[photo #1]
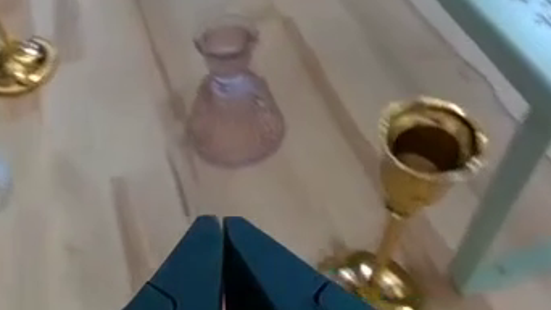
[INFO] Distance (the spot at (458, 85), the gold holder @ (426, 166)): 23.6 centimeters
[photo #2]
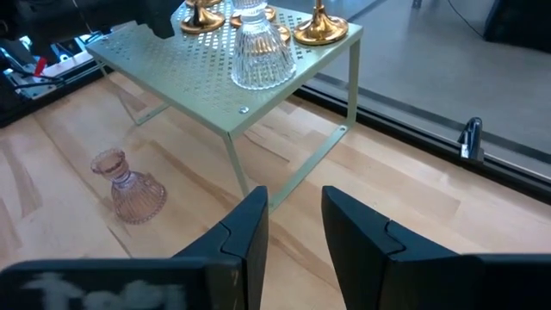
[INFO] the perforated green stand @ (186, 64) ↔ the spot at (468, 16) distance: 283.1 centimeters
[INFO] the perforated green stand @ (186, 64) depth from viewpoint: 33.1 centimeters
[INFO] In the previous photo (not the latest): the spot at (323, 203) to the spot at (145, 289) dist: 27.9 centimeters
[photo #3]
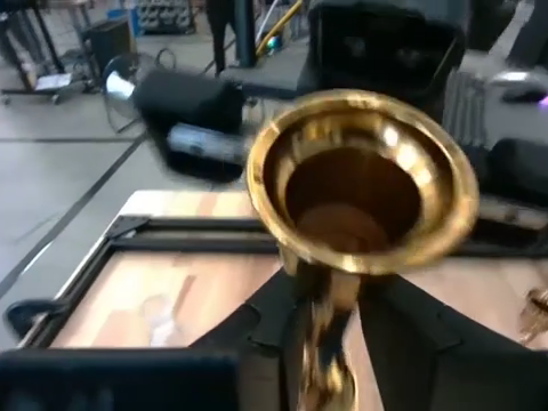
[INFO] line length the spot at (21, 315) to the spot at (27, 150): 299.1 centimeters
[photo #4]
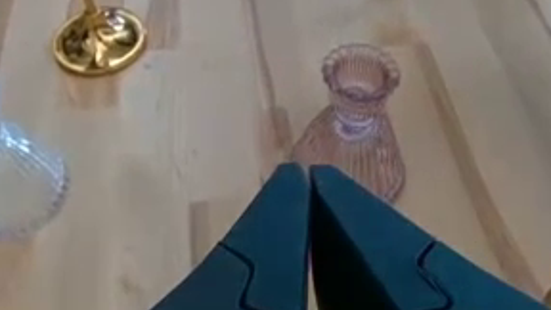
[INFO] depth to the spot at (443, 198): 37.0 centimeters
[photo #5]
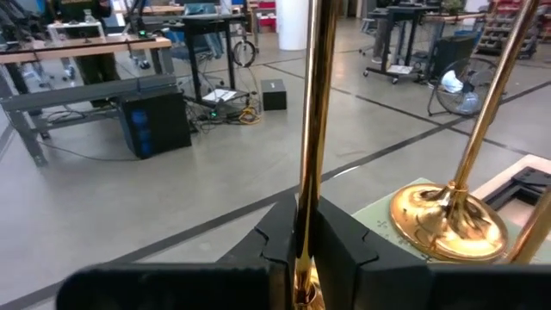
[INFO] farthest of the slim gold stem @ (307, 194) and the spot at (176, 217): The spot at (176, 217)
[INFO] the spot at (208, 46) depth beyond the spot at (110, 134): 80.0 centimeters
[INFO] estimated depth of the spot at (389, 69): 404.5 centimeters
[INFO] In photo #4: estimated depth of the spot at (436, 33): 44.9 centimeters
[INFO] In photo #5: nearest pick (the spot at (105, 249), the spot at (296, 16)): The spot at (105, 249)
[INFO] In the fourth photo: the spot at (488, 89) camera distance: 41.8 centimeters
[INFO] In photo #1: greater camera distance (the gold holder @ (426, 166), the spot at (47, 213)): The spot at (47, 213)
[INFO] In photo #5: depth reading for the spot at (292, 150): 234.3 centimeters
